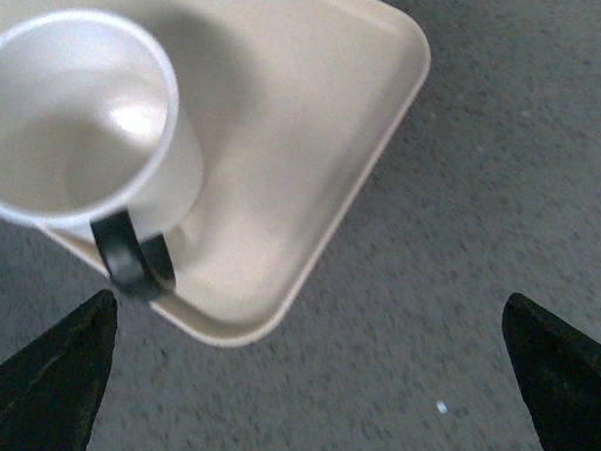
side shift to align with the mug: Left: 0.12 m.
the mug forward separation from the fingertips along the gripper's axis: 0.17 m.
